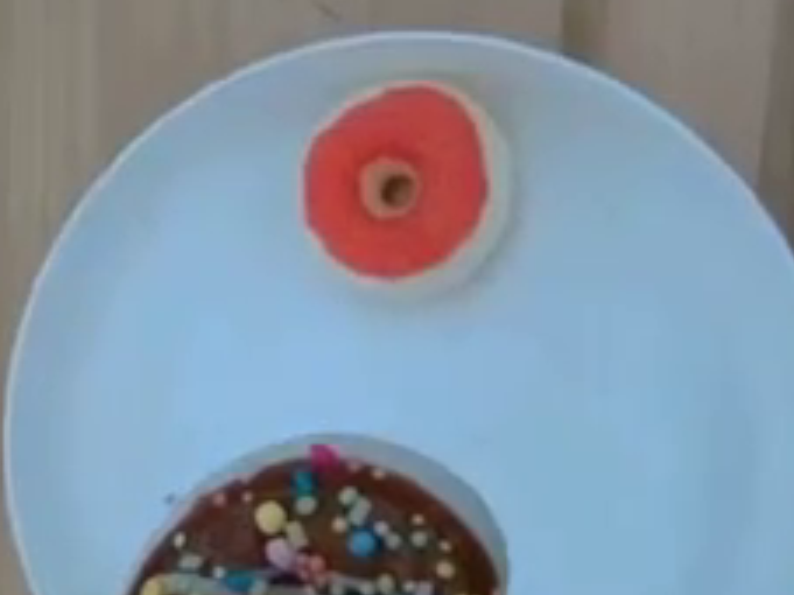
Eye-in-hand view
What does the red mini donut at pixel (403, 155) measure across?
1.8 inches
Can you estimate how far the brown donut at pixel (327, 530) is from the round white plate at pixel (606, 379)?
7.3 inches
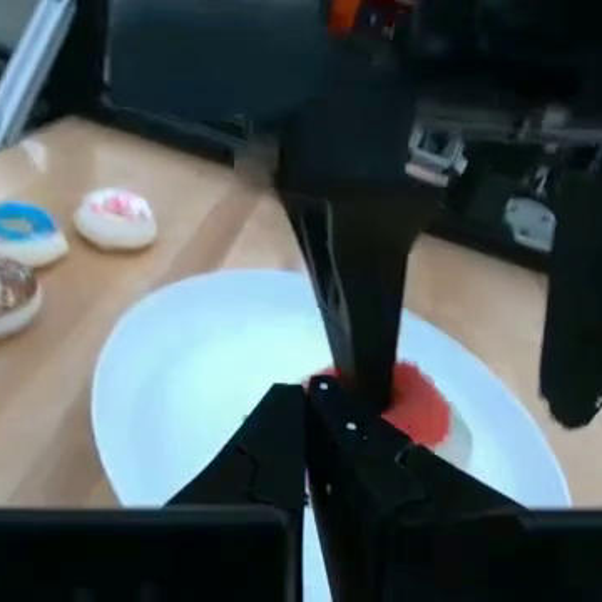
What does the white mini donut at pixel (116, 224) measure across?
1.9 inches
